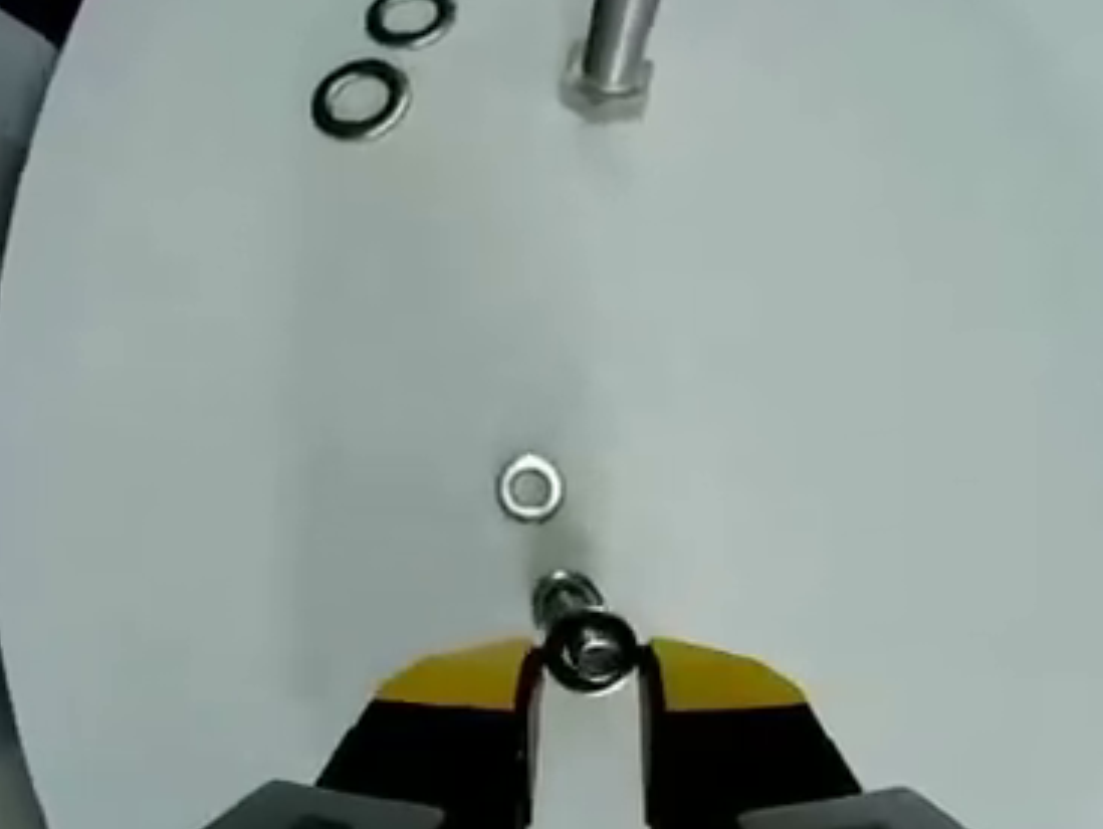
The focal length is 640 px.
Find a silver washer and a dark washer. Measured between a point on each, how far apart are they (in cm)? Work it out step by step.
Silver washer: pixel (531, 486), depth ≈ 17.9 cm
Dark washer: pixel (595, 652), depth ≈ 11.9 cm
Offset across the image ≈ 2.8 cm
Depth offset = 17.9 - 11.9 = 6.0 cm
Distance = √(offset across the image² + depth offset²) = √(2.8² + 6.0²) = 6.6 cm
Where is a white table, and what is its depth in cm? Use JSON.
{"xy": [923, 339], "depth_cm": 20.2}
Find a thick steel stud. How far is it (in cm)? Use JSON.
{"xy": [619, 16], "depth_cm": 16.7}
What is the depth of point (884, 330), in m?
0.202
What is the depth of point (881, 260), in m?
0.208
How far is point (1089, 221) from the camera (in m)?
0.228
